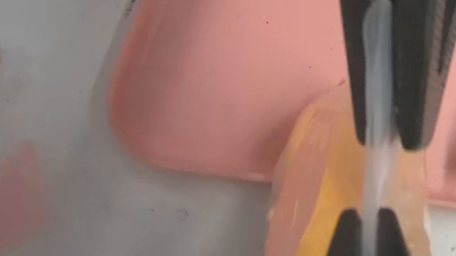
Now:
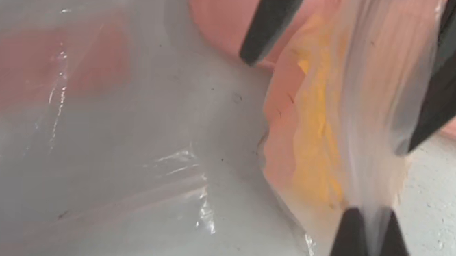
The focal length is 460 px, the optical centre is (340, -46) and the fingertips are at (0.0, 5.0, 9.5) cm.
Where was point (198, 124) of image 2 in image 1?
out of view
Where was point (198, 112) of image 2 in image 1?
[136, 244]
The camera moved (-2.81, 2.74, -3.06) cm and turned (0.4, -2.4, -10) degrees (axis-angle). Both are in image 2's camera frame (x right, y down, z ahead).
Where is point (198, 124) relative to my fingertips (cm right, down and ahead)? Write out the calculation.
Match in image 1: out of view, so can't triangulate
Depth by eye ≈ 22.8 cm
Right of the camera ≈ -7.1 cm
Down from the camera ≈ 7.9 cm
From the fingertips = (right, down, depth) - fingertips = (-7.1, 7.9, 22.8) - (0.0, 5.0, 9.5) = (-7.1, 2.9, 13.3) cm
Is that point where the fingertips would close? no
